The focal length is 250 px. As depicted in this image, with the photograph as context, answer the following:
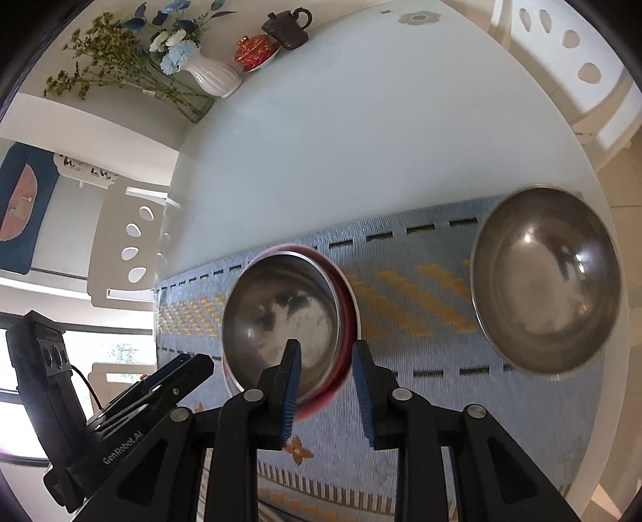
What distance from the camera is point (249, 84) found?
0.422m

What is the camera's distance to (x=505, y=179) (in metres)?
0.164

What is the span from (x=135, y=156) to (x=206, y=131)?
243 millimetres

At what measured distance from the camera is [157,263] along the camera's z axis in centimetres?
47.1

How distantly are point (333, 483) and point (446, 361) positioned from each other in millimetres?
177

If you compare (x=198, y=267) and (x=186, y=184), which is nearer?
(x=198, y=267)

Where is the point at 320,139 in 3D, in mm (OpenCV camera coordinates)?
(-2, -173, 277)

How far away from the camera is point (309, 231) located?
26.1cm

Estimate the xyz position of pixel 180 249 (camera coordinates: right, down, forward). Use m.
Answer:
(-0.267, -0.054, 0.413)

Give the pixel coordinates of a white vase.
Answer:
(212, 74)

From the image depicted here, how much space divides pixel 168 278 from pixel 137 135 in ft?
1.344

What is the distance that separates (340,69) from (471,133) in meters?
0.240

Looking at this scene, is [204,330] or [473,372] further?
[204,330]

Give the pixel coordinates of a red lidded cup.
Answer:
[254, 50]

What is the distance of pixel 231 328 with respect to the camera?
21.5cm

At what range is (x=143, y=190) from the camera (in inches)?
20.06

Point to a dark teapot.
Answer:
(287, 26)

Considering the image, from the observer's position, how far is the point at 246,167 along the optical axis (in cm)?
34.5

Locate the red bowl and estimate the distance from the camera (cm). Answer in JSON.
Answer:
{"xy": [346, 304], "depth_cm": 16.5}

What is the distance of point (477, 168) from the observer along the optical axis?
0.179 m

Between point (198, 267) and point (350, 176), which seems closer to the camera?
point (350, 176)
